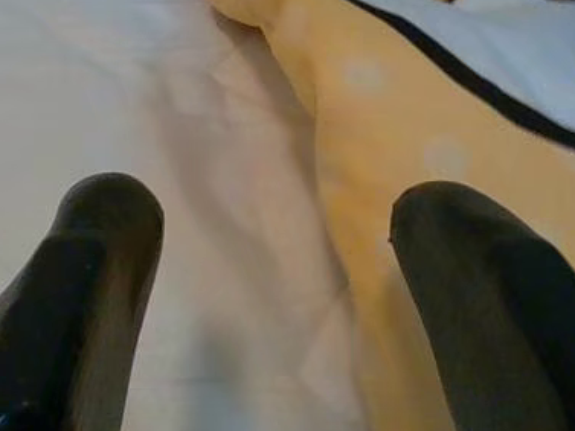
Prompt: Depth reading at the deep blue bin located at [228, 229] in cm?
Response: I can't spot any deep blue bin.

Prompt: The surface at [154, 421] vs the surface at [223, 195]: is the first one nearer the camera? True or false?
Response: True.

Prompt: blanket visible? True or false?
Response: True.

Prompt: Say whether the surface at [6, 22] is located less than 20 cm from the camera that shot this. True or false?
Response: False.

